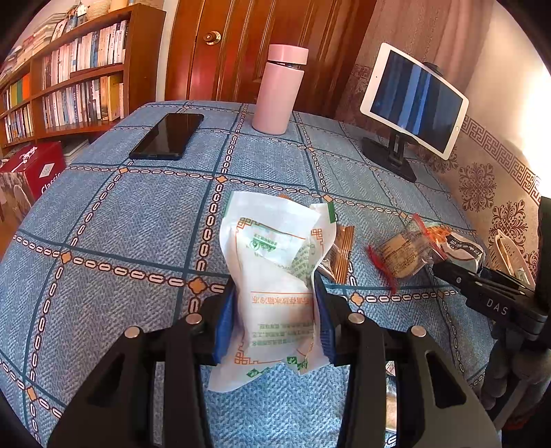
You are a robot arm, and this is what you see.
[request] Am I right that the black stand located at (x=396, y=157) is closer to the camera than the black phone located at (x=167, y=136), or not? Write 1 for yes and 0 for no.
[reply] 0
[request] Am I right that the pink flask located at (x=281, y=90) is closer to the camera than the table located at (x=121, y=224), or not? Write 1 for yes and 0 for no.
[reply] 0
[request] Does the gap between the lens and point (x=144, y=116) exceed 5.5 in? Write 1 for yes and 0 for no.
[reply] 1
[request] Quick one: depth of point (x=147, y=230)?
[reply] 15.8 cm
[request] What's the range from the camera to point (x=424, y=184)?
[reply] 38.9 cm
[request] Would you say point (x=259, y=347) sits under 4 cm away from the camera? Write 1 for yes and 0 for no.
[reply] 0
